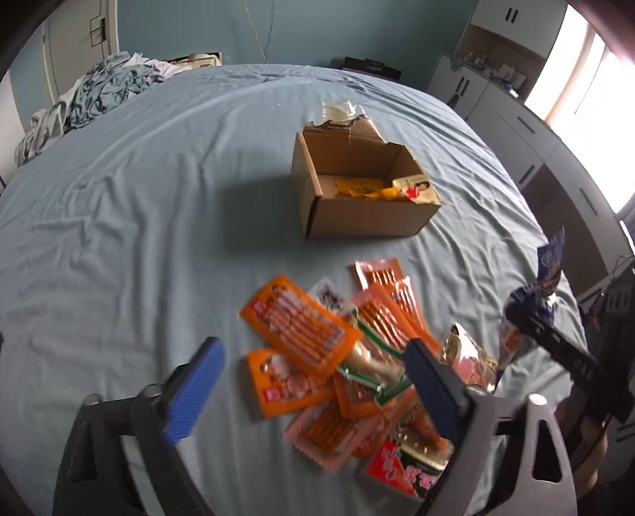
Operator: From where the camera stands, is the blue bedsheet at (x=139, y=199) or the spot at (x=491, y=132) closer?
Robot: the blue bedsheet at (x=139, y=199)
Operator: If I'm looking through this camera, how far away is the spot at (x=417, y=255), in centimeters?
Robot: 33.2 cm
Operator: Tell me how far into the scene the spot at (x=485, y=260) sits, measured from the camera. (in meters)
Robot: 0.358 m
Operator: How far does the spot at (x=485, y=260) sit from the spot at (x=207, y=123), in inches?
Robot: 23.6 in
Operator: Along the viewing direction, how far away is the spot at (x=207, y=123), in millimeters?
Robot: 404 mm
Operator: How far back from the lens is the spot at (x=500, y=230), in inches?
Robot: 15.8 in
